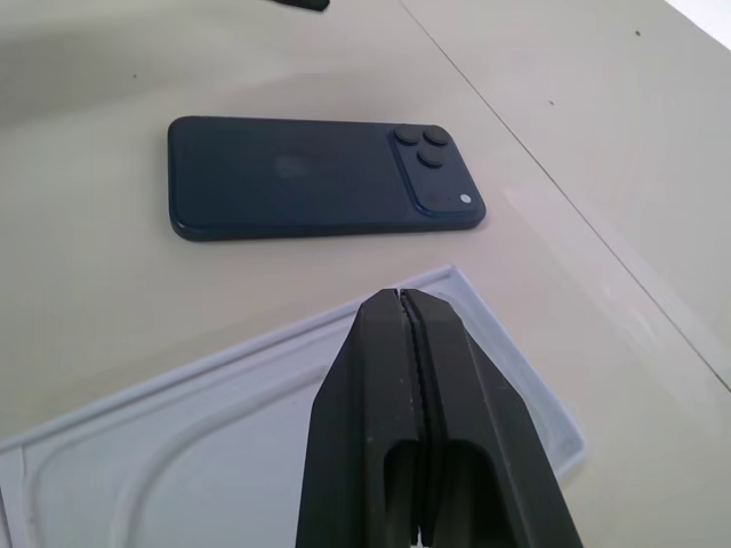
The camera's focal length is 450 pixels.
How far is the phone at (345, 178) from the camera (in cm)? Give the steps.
Real size ≈ 15.4 cm
Edges: (169, 178), (471, 178)
Size in pixels = 471 - 169 = 302 px
Distance from the camera = focal length · real size / size in pixels = 450 · 15.4 / 302 = 22.9 cm
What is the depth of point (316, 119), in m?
0.260
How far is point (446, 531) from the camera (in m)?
0.063
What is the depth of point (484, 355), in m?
0.073
